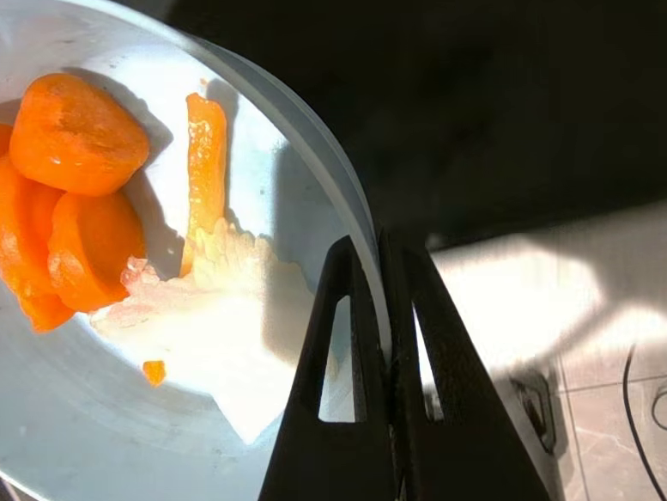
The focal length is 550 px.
Query: What distance separates the surface at x=603, y=54 from the camera, in mm? Roughly is fine. Spell it out.
Result: one hundred eighty-nine millimetres
Query: Who's closer to the camera, the surface at x=633, y=316 or the surface at x=589, y=382?
Result: the surface at x=633, y=316
Query: Which sits further from the lens, the surface at x=590, y=488 or the surface at x=560, y=77?
Result: the surface at x=590, y=488
Query: Say how far the surface at x=560, y=77 is from the surface at x=590, y=488. [mm] Roughly is fine. Spell it out.
Result: one thousand two hundred ninety millimetres
